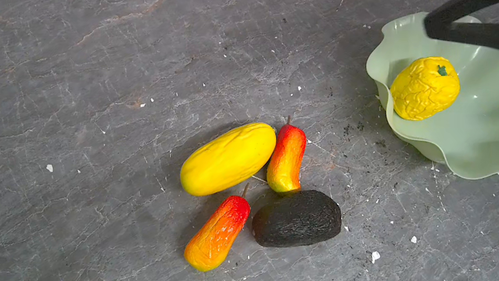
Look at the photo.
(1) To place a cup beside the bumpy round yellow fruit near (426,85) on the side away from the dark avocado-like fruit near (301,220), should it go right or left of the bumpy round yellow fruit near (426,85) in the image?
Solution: Right
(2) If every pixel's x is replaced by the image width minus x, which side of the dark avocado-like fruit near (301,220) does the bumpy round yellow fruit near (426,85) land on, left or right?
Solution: Left
